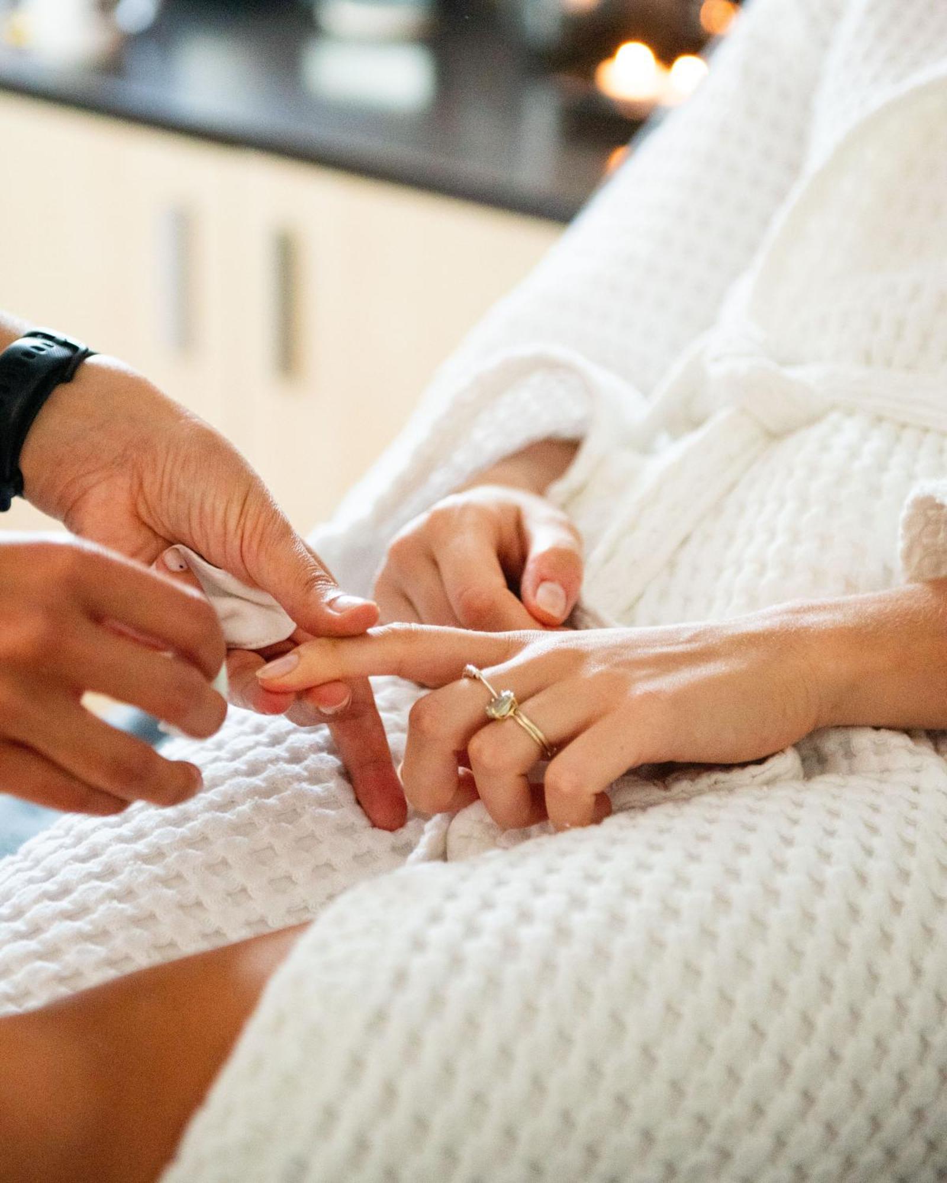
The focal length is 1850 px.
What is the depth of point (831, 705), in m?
0.505
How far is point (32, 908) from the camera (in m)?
0.498
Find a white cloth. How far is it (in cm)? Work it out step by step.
Position in the image: (237, 603)
Endpoints: (169, 546), (284, 640)
Apparent size = sqrt((284 - 169)**2 + (640 - 546)**2) = 149 px
Physical size ~ 4.2 cm
Depth = focal length * physical size / apparent size = 1850 * 4.2 / 149 = 52.1 cm
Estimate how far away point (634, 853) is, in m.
0.464
